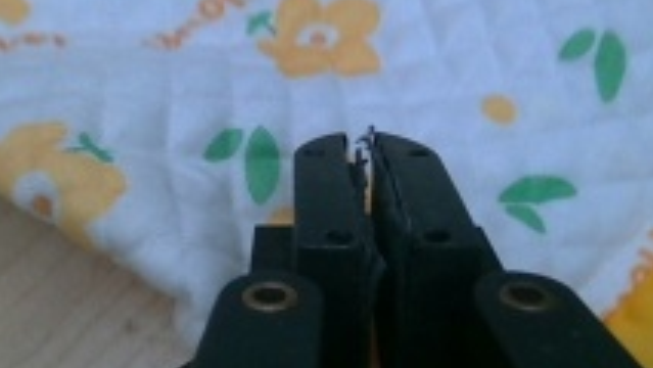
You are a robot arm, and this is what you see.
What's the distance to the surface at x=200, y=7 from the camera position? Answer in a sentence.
From where the picture was taken, the surface at x=200, y=7 is about 14.1 centimeters away.
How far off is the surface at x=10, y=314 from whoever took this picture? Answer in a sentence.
The camera's distance to the surface at x=10, y=314 comes out to 12.6 centimeters.
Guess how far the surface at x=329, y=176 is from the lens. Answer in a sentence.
The depth of the surface at x=329, y=176 is 9.2 centimeters.
